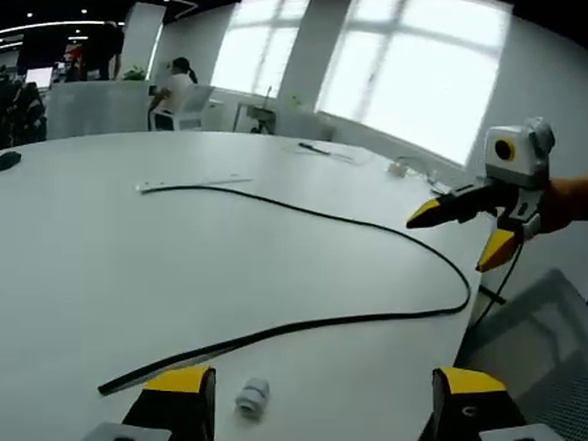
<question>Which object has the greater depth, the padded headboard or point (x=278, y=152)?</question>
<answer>I can't answer that: there isn't a padded headboard in the photo.</answer>
